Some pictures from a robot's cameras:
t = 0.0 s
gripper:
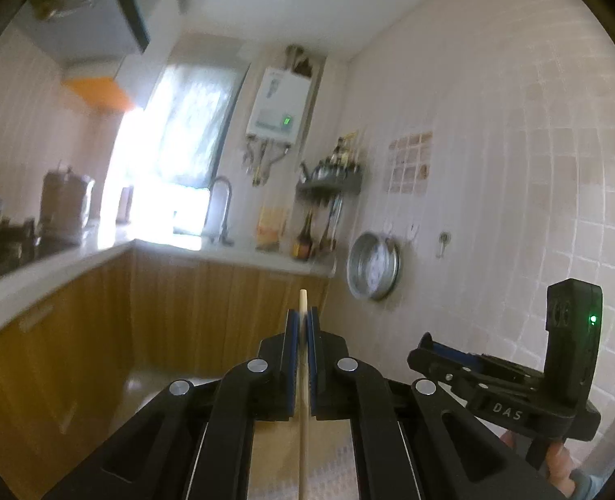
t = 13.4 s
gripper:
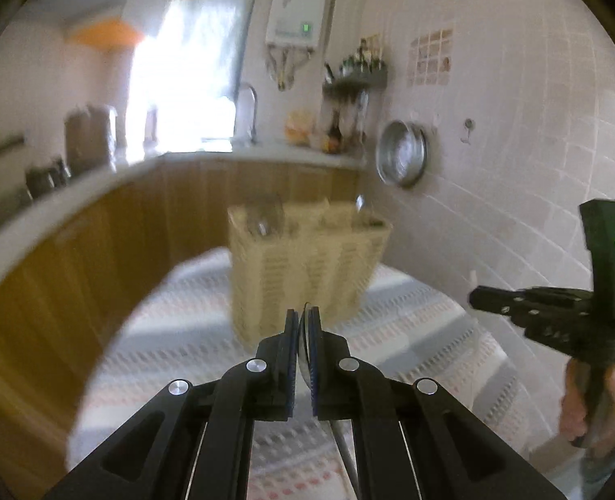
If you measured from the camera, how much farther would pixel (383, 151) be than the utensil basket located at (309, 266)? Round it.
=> Approximately 72 centimetres
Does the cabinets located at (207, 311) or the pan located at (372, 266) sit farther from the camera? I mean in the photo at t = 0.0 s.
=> The cabinets
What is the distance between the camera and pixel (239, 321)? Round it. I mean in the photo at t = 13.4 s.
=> Approximately 28 centimetres
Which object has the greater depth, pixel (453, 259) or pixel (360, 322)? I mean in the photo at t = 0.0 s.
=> Pixel (360, 322)
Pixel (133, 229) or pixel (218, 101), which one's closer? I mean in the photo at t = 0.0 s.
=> Pixel (133, 229)
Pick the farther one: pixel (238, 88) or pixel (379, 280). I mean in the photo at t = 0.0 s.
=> Pixel (238, 88)
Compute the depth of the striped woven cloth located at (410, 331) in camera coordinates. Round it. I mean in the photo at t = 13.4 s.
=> Approximately 34 centimetres
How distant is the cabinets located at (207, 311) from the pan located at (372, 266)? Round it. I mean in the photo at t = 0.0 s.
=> Approximately 83 centimetres
